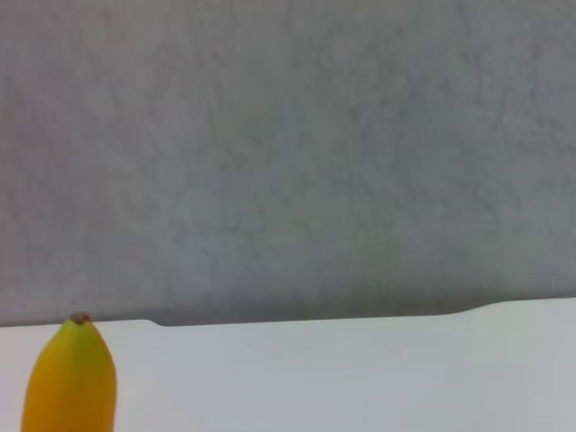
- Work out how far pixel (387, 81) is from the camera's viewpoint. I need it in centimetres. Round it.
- 57 centimetres
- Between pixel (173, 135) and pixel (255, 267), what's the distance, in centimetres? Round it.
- 17 centimetres
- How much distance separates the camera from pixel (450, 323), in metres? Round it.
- 0.55 metres
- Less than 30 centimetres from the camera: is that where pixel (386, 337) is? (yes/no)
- no
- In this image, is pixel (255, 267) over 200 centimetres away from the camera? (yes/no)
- no
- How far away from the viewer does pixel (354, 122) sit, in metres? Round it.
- 0.59 metres
